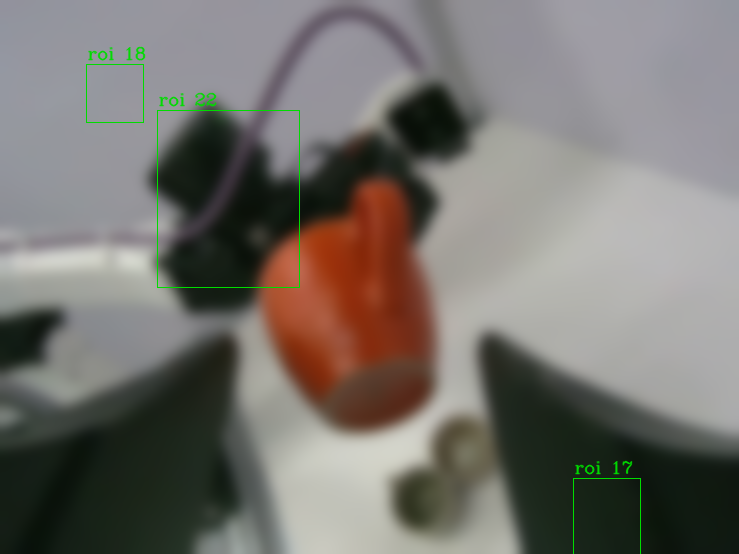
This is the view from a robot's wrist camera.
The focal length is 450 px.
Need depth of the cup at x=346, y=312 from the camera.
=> 134 millimetres
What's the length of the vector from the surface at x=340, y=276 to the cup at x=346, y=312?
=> 12 millimetres
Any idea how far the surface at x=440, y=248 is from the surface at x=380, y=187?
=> 626 millimetres
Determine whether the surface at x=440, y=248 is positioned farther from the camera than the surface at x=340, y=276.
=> yes
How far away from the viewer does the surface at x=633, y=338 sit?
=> 509 millimetres
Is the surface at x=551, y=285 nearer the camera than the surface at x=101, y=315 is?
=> yes
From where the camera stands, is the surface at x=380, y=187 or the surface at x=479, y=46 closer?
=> the surface at x=380, y=187
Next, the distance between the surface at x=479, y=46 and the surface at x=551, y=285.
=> 455 millimetres
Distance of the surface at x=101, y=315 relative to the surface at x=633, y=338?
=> 859 millimetres
